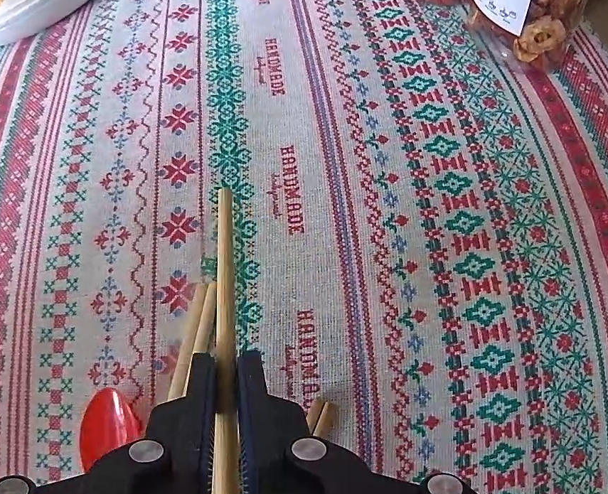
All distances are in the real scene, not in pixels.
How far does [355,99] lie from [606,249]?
0.129 m

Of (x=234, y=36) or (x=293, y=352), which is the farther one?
(x=234, y=36)

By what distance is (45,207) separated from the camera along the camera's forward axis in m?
0.186

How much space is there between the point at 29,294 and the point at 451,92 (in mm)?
216

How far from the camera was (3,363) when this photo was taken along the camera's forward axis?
0.520 feet

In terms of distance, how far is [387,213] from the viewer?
0.170 meters

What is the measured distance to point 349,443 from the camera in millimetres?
138

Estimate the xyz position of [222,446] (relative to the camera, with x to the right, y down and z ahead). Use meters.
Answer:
(-0.020, 0.053, 0.106)

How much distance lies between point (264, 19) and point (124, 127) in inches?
3.84

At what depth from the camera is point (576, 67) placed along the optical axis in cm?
19.0

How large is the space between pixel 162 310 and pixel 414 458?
0.109 metres

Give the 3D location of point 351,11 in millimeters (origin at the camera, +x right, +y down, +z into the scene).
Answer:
(30, -128, 214)

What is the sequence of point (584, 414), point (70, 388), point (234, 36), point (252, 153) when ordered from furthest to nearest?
point (234, 36) → point (252, 153) → point (70, 388) → point (584, 414)

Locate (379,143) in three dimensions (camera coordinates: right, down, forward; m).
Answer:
(0.033, -0.043, 0.182)

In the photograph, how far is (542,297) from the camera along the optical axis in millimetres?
150

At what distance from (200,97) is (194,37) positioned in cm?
4.8

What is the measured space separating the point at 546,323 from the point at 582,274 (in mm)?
27

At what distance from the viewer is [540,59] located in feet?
0.602

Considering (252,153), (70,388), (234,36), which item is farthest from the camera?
(234,36)

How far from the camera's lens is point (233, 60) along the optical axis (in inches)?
8.18

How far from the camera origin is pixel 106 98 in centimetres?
20.9

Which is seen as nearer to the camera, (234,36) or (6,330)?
(6,330)

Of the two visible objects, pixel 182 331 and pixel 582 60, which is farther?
pixel 582 60
